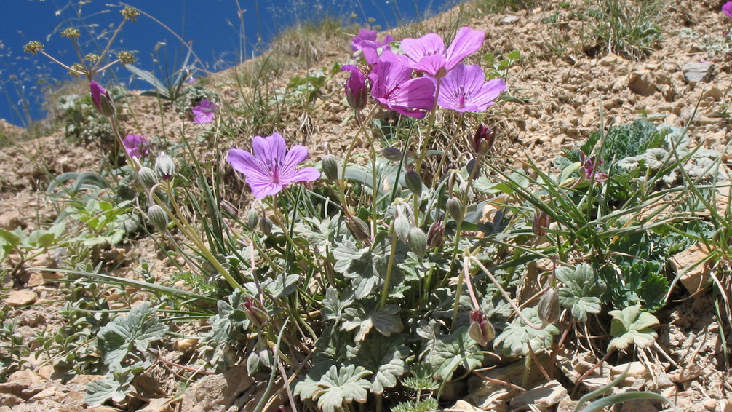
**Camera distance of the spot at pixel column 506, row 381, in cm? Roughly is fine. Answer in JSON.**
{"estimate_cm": 29}

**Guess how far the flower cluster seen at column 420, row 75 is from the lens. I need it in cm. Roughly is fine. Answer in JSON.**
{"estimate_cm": 29}

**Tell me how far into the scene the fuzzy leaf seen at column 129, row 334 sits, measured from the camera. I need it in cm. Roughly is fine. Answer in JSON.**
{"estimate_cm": 32}

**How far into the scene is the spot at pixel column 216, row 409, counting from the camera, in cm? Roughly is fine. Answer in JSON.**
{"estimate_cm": 31}

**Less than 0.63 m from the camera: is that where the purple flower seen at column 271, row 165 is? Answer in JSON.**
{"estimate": true}

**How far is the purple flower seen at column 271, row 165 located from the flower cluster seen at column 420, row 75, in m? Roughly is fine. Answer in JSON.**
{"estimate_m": 0.07}

